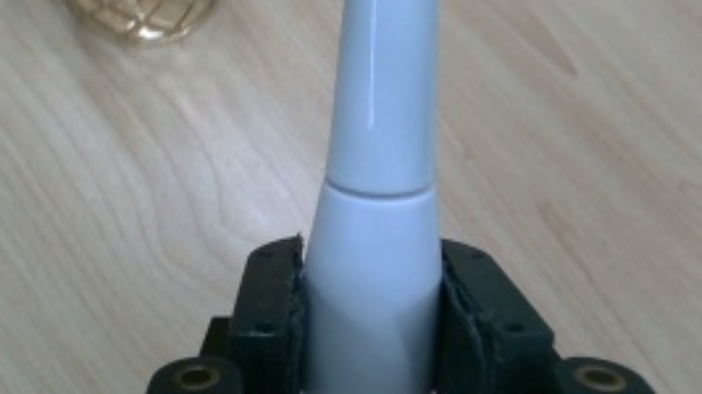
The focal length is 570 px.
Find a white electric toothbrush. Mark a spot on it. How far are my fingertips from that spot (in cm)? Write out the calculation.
Where the fingertips would meet: at (361, 293), depth ≈ 11.2 cm
White electric toothbrush: at (374, 256), depth ≈ 8.4 cm
Forward = object depth - fingertip depth = 8.4 - 11.2 = -2.8 cm
Right of the fingertips ≈ 0.0 cm
Down from the fingertips ≈ -0.7 cm
Straight-line distance = √(forward² + right² + down²) = √((-2.8)² + 0.0² + (-0.7)²) = 2.9 cm
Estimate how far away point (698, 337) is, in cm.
22.2
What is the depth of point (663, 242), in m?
0.231
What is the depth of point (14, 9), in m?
0.241
